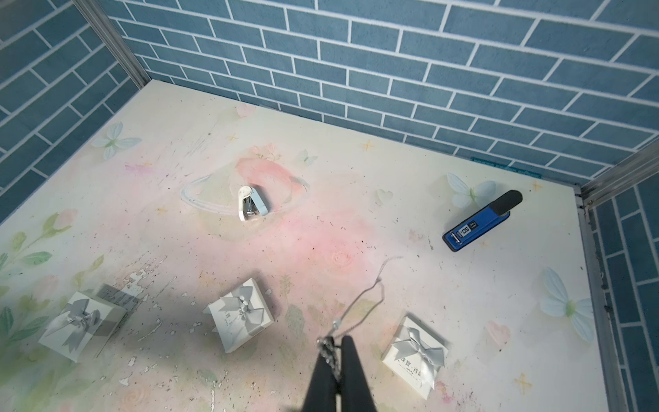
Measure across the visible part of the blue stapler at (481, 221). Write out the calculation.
Physical span ≈ 16.3 cm
Opposite edges: (447, 245), (522, 195)
Apparent span = √((522 − 447)² + (245 − 195)²) = 90 px
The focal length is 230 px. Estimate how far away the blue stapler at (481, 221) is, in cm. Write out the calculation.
Distance from the camera = focal length × physical span / apparent span = 230 × 16.3 / 90 = 41.7 cm
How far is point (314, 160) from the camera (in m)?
0.55
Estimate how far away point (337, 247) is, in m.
0.45
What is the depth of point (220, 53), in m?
0.56
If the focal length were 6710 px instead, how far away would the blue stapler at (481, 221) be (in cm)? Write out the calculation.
Distance from the camera = focal length × physical span / apparent span = 6710 × 16.3 / 90 = 1215.3 cm
